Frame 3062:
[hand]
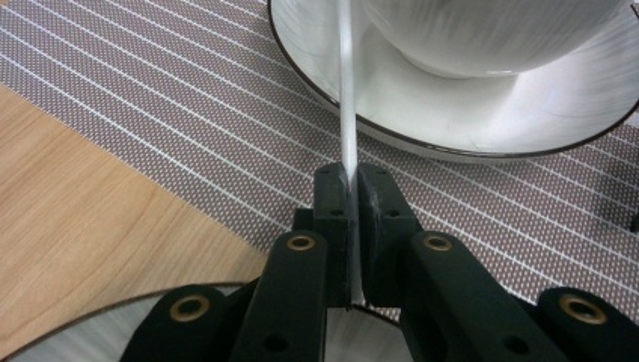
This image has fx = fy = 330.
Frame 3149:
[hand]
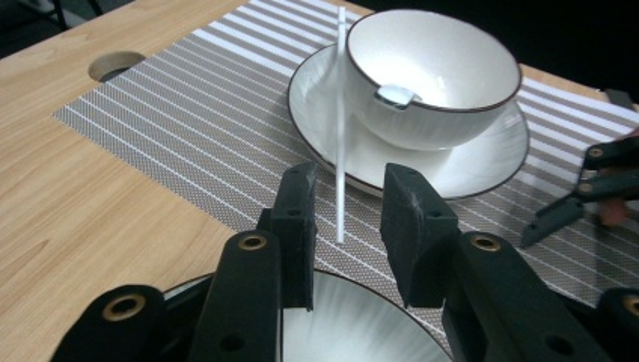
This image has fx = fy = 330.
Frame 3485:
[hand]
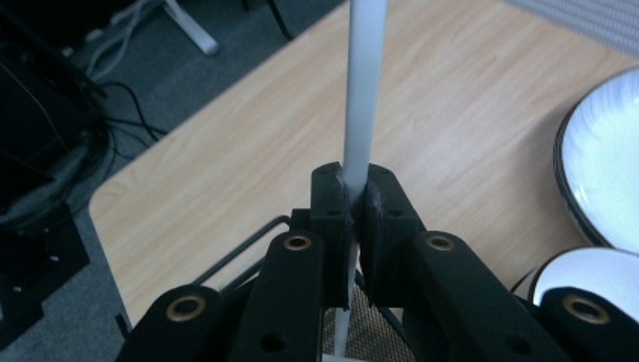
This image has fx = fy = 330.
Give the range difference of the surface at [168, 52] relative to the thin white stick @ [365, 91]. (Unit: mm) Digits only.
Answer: 1418
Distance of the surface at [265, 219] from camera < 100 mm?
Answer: no
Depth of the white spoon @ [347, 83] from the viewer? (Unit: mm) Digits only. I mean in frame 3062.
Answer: 106
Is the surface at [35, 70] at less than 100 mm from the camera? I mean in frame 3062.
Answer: no
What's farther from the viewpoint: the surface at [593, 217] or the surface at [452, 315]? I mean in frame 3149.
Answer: surface at [593, 217]
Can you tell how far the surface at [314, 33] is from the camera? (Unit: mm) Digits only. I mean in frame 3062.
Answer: 173
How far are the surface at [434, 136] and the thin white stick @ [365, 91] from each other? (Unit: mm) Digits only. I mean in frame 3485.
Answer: 236
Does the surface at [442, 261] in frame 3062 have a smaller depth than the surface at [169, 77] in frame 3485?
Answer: yes
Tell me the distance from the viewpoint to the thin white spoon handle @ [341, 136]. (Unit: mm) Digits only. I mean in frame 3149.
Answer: 209
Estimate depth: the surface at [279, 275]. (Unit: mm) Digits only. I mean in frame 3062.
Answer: 62
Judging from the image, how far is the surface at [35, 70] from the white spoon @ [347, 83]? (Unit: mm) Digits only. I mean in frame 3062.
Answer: 175
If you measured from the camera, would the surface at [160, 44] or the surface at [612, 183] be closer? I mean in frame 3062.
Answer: surface at [612, 183]
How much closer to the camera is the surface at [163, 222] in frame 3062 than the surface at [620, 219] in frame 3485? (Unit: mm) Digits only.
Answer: 80
